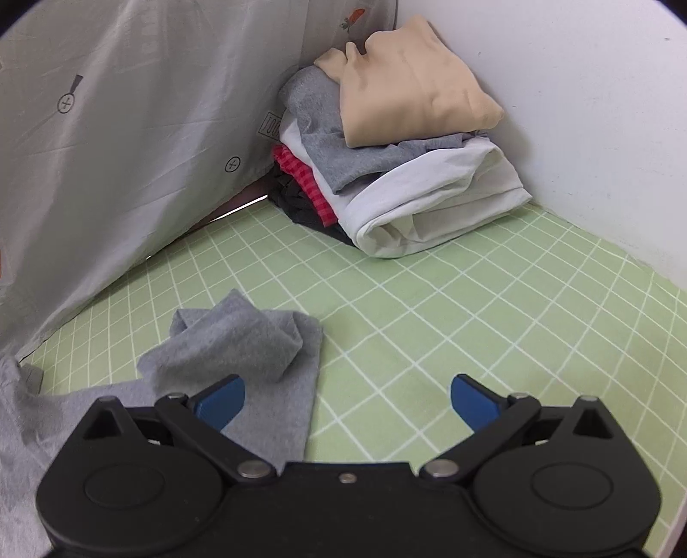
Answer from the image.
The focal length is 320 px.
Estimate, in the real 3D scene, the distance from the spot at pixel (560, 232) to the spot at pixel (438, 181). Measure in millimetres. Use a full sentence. The real-world distance between the spot at pixel (560, 232) and the spot at pixel (438, 181) is approximately 199 mm.
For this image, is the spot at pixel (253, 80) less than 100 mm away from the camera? nope
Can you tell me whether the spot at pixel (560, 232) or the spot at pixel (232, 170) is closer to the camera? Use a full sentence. For the spot at pixel (560, 232) versus the spot at pixel (232, 170), closer to the camera is the spot at pixel (560, 232).
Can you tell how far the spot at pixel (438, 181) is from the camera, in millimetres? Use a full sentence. The depth at the spot at pixel (438, 181) is 298 mm.
